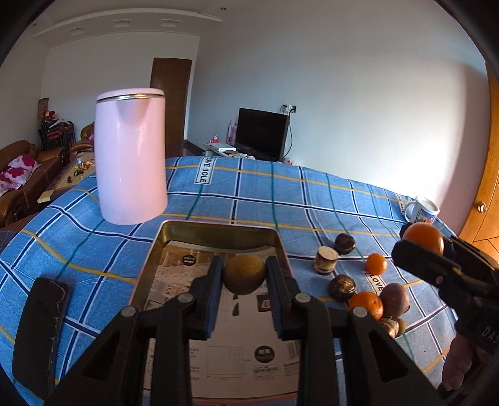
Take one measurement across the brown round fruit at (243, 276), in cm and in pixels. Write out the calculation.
Real span ≈ 2.5 cm
Opposite edges: (243, 295), (245, 254)
Span in pixels = sqrt((245 - 243)^2 + (295 - 254)^2) = 41 px
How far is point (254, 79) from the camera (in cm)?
191.4
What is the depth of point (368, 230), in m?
0.370
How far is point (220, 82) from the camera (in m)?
2.537
